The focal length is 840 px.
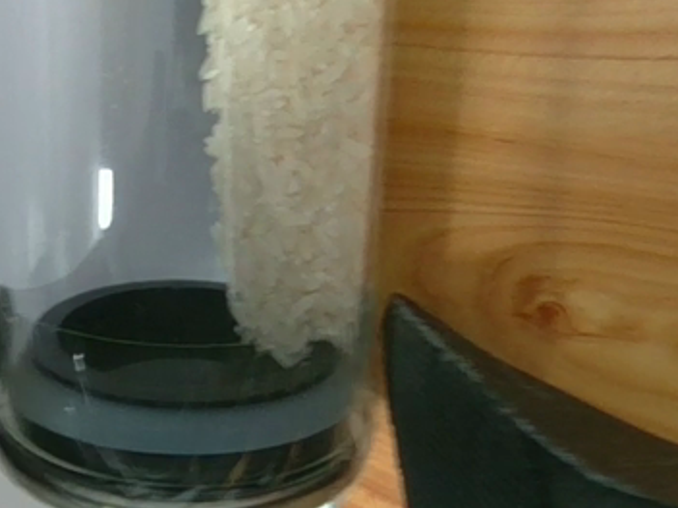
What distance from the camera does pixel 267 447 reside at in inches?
4.84

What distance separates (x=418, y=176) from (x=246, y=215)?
3.8cm

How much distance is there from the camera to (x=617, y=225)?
131 mm

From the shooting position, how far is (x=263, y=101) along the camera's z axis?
0.385ft

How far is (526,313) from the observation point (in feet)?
0.468

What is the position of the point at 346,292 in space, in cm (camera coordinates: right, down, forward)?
(0.1, 0.6, 13.0)

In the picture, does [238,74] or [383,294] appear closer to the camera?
[238,74]

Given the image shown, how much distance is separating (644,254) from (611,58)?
0.094 feet

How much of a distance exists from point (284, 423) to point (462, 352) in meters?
0.028

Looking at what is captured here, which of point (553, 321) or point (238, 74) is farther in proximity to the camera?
point (553, 321)

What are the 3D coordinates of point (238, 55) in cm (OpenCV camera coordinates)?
(-1.4, -2.8, 11.6)

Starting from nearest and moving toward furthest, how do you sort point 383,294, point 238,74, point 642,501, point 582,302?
point 642,501 → point 238,74 → point 582,302 → point 383,294

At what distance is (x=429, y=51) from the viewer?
5.58 inches

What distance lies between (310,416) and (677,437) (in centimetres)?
5.4

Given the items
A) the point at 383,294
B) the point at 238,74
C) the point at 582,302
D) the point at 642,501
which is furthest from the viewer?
the point at 383,294

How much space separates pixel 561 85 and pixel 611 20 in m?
0.012

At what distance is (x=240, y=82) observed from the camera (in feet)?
0.383

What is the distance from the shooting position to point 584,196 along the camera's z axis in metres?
0.132

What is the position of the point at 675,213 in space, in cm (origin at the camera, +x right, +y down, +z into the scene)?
(4.6, -0.6, 12.6)

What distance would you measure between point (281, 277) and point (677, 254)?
0.183ft

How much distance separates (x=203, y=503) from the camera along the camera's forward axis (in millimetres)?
119

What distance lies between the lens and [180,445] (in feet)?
0.390
